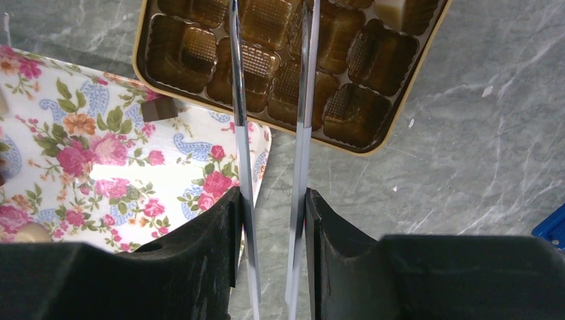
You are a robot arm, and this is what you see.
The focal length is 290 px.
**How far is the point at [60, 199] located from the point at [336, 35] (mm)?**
Roughly 278 mm in a straight line.

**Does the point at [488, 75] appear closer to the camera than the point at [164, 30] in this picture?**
no

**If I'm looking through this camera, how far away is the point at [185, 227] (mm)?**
I'd estimate 93 mm.

